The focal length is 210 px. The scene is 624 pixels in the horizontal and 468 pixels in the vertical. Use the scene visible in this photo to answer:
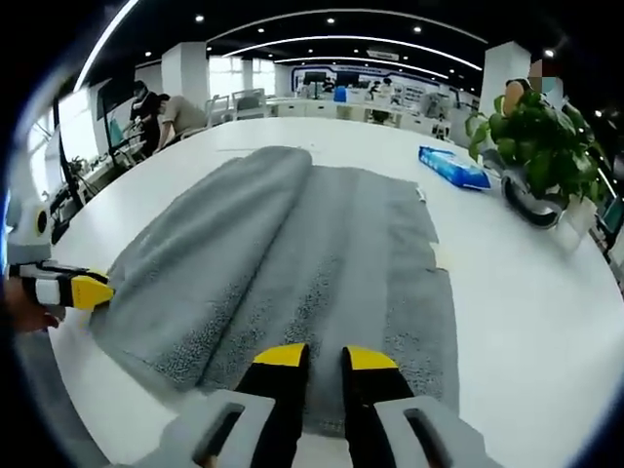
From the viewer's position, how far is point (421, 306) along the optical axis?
138 mm

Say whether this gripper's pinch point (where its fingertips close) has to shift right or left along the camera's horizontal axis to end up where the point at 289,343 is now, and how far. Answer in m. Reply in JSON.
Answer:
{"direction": "left", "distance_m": 0.029}

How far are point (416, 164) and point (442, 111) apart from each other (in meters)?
3.00

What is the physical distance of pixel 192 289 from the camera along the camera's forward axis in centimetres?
12.5

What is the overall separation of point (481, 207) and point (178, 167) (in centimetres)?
64.9

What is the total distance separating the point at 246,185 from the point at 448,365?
26.6 cm

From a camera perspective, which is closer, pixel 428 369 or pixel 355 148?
pixel 428 369

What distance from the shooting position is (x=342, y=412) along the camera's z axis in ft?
0.28

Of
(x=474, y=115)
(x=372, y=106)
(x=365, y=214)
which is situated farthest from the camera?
(x=372, y=106)

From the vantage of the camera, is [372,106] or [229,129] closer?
[229,129]

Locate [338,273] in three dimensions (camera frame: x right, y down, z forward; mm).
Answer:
(14, 19, 157)

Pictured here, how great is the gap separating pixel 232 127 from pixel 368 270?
945 mm

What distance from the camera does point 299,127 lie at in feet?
2.14

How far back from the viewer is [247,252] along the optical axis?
158 mm

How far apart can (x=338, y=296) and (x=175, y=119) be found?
6.894 feet

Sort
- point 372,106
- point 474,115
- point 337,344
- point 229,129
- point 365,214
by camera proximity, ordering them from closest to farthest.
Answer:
point 337,344 < point 365,214 < point 474,115 < point 229,129 < point 372,106

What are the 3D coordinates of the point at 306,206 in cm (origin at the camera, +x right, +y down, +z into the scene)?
(-1.5, -4.8, 22.6)

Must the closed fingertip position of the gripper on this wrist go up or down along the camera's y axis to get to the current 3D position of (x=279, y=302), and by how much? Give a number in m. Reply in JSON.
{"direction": "up", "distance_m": 0.020}

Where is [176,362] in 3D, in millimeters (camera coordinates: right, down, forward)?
(-82, 65, 83)

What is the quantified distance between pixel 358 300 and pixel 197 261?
0.13 meters

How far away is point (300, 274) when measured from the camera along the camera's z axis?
0.503 feet

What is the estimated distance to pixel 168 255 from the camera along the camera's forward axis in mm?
141

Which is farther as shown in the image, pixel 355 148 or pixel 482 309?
pixel 355 148

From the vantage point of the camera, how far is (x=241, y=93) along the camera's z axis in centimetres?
184.9

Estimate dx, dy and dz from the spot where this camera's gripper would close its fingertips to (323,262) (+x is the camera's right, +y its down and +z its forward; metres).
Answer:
(-0.009, -0.044, 0.036)

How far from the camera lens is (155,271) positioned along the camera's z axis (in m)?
0.13

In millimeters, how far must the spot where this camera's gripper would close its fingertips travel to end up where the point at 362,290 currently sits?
38
